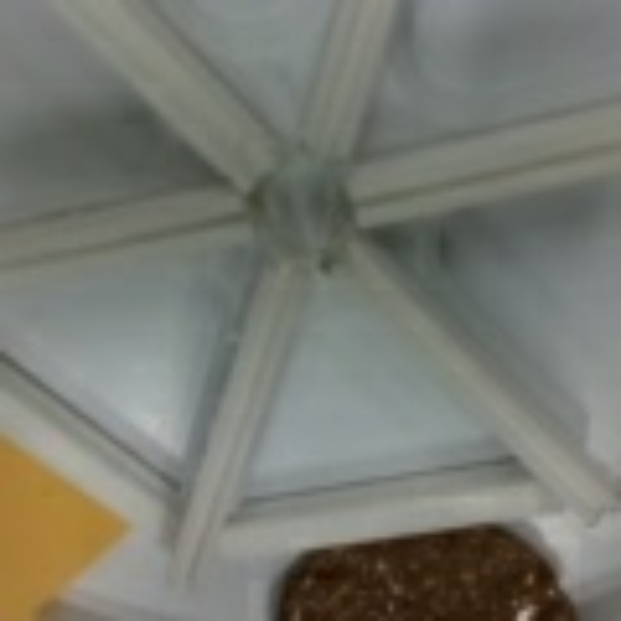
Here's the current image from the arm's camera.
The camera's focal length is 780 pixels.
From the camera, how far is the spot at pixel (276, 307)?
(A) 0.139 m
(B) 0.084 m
A
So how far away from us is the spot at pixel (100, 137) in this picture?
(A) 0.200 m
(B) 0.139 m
B
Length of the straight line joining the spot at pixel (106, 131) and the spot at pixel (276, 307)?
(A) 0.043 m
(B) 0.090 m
A
